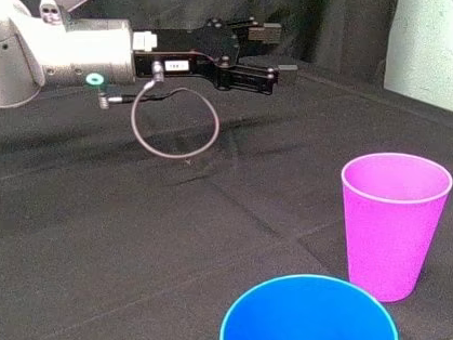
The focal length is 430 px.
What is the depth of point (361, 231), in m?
0.251
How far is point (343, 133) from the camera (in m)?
0.520
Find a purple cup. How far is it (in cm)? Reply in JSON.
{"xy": [390, 248], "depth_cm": 24.7}
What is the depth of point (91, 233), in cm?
36.3
